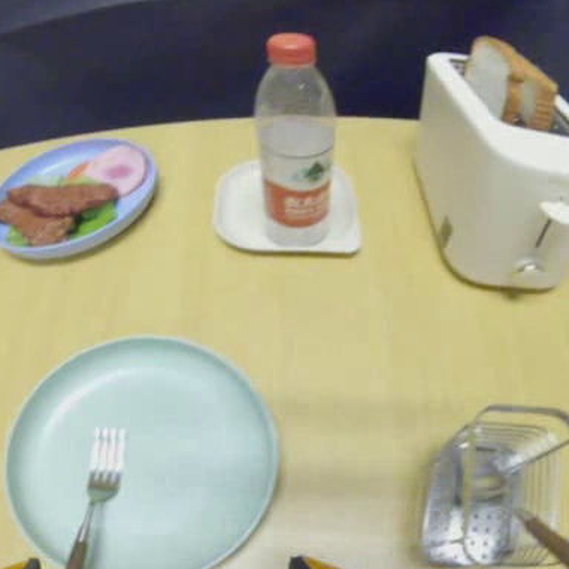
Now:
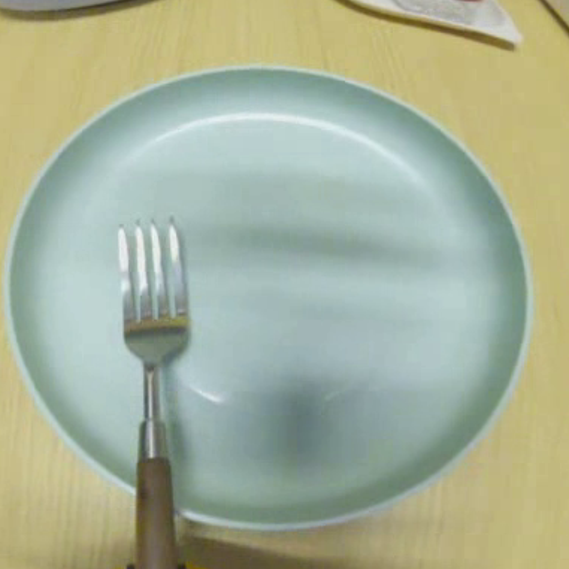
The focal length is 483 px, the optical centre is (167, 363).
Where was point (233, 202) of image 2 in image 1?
[128, 422]
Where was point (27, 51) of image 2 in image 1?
[22, 295]
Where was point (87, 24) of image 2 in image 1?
[60, 273]
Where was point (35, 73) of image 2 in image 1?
[27, 317]
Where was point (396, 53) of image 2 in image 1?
[259, 287]
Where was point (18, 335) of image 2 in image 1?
[13, 492]
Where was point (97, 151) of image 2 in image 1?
[57, 391]
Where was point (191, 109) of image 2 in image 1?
[109, 363]
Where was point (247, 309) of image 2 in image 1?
[130, 483]
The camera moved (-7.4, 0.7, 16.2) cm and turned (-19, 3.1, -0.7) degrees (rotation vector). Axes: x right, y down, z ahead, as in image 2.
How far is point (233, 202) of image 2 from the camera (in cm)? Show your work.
Same point in image 1: (128, 422)
Lens distortion: too large to triangulate
Estimated depth ≈ 18.3 cm
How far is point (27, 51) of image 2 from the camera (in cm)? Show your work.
Same point in image 1: (22, 295)
Lens distortion: too large to triangulate
Estimated depth ≈ 23.2 cm
